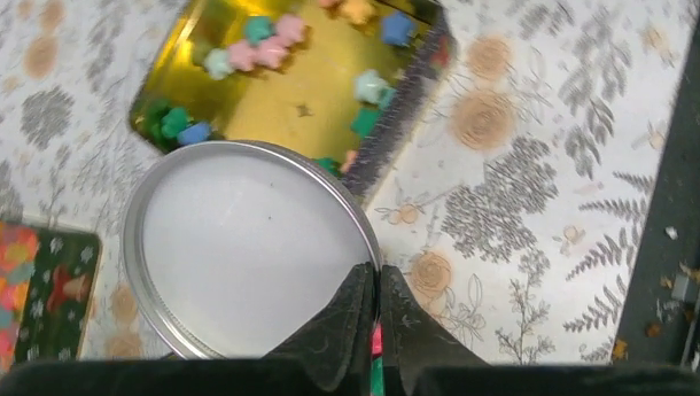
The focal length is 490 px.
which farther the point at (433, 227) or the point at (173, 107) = point at (173, 107)
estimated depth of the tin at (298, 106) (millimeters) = 365
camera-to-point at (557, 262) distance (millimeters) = 289
